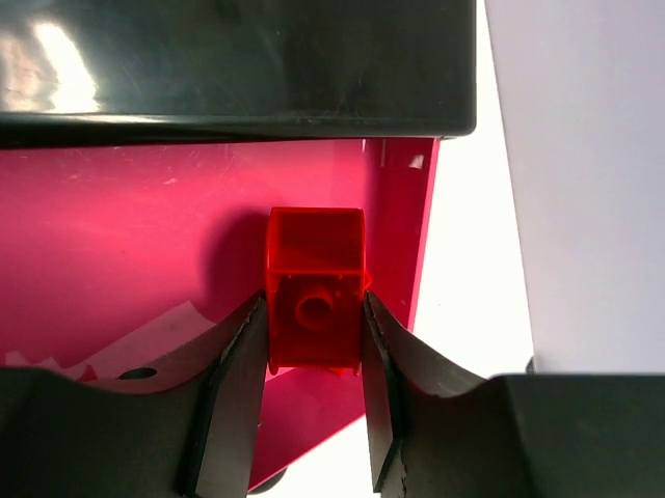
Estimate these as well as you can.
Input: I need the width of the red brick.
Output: 3.2 cm
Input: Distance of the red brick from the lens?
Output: 13.8 cm
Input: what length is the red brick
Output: 5.4 cm
